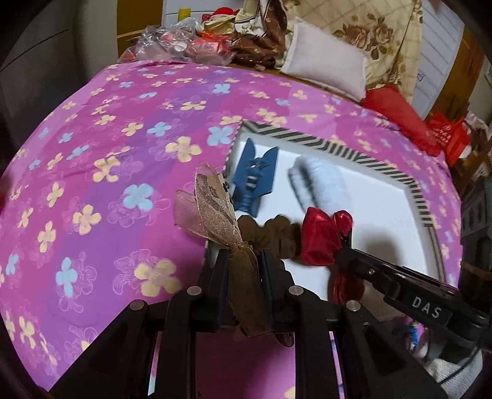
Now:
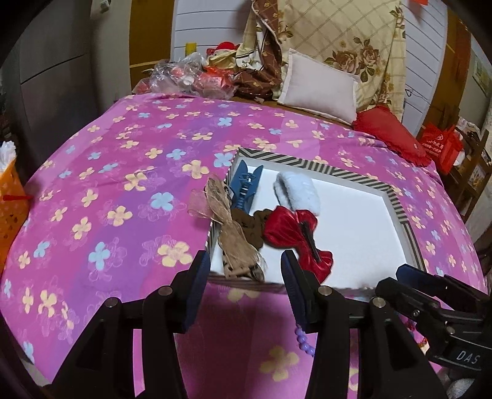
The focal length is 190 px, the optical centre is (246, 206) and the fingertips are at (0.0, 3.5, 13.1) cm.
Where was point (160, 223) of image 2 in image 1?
[136, 231]
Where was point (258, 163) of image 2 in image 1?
[269, 142]
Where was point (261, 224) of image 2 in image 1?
[279, 239]
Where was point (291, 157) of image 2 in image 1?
[309, 136]
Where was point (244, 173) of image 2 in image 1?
[251, 159]
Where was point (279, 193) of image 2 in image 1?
[298, 184]
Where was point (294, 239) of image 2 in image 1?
[333, 255]
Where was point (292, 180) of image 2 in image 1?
[320, 171]
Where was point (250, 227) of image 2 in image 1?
[264, 245]
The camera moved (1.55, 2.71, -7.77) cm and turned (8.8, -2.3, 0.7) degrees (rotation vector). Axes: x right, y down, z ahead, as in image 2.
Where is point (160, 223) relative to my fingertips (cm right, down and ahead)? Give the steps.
Match in image 1: (136, 231)
Lens distortion: significant, but it mostly cancels in the depth
Corrected for the turn = (136, 231) rotated by (-8.8, 2.3, -0.7) degrees = (143, 262)
Shift in y = 262 - 223 = 39 px
Pixels from centre = 262 - 206 = 56 px
Depth = (focal length · move down - pixels from centre · move ahead) / shift = (190 · 2.71 - 56 · (-7.77)) / 39 = (514.9 - (-435.12)) / 39 = 950.02 / 39 = 24.4 cm
Right of the camera ≈ -11.9 cm
Down from the camera ≈ 2.4 cm
From the fingertips = (right, down, depth) - fingertips = (-11.9, 2.4, 24.4) - (0.0, 3.5, 13.1) = (-11.9, -1.1, 11.3) cm
If I closed now, would that point be between the fingertips? no
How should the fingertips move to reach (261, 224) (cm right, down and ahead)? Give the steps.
Match in image 1: (279, 239)
Lens distortion: small
Corrected for the turn = (279, 239) rotated by (-8.8, 2.3, -0.7) degrees = (289, 270)
Shift in y = 270 - 224 = 46 px
Pixels from centre = 270 - 206 = 64 px
Depth = (focal length · move down - pixels from centre · move ahead) / shift = (190 · 2.71 - 64 · (-7.77)) / 46 = (514.9 - (-497.28)) / 46 = 1012.18 / 46 = 22.0 cm
Right of the camera = (x - centre x) · depth / focal length = (261 - 246) · 22.0 / 190 = 1.7 cm
Down from the camera = (y - centre y) · depth / focal length = (224 - 206) · 22.0 / 190 = 2.1 cm
From the fingertips = (right, down, depth) - fingertips = (1.7, 2.1, 22.0) - (0.0, 3.5, 13.1) = (1.7, -1.4, 8.9) cm
If I closed now, would that point be between the fingertips? no
